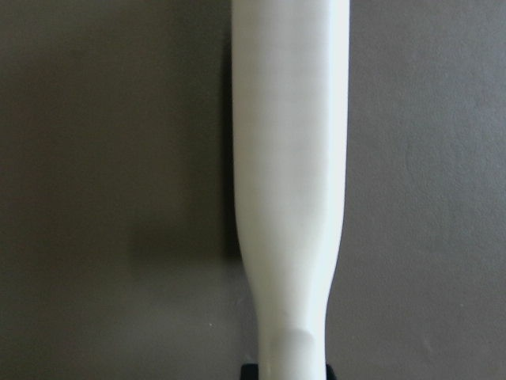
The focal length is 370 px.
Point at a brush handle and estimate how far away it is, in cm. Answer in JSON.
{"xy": [288, 43], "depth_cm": 12.3}
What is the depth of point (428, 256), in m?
0.183
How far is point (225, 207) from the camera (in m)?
0.182
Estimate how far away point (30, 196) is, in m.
0.183
